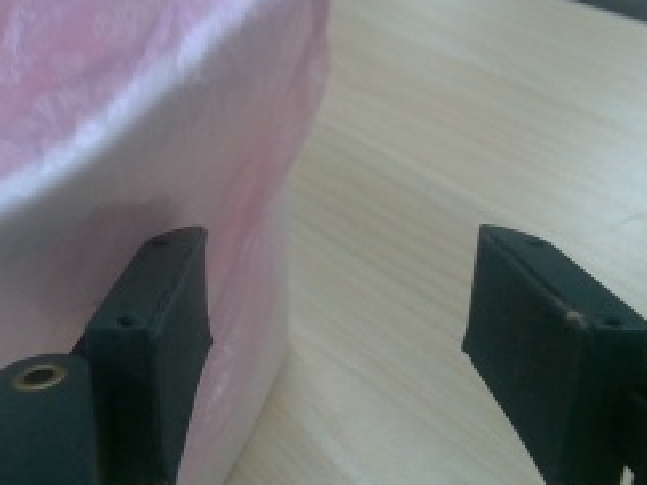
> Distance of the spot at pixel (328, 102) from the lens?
34.0 cm
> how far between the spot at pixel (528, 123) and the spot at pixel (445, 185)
7.2 cm
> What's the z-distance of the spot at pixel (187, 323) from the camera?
8.3 cm
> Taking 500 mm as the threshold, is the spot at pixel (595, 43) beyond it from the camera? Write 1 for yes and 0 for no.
0
